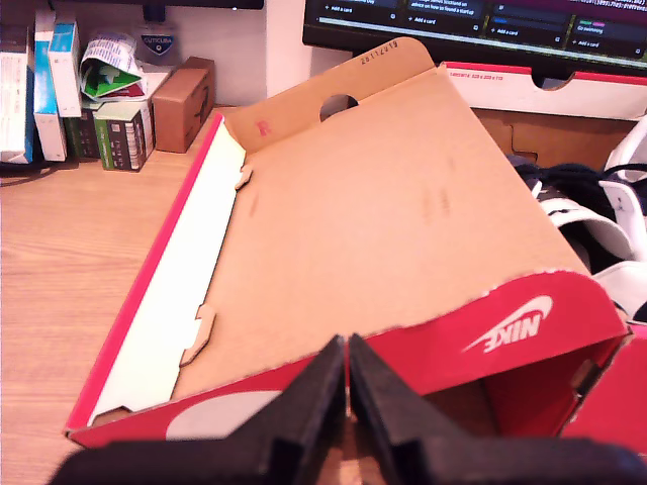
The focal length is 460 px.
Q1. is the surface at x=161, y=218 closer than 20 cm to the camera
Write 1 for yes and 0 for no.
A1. 0

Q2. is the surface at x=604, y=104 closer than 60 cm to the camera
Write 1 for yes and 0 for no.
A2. 1

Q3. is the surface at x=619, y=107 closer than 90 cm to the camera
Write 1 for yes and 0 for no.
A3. 1

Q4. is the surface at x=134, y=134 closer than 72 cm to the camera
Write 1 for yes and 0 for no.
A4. 1

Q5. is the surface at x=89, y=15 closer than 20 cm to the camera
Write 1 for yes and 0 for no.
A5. 0

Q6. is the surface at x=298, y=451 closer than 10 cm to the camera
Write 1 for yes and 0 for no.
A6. 1

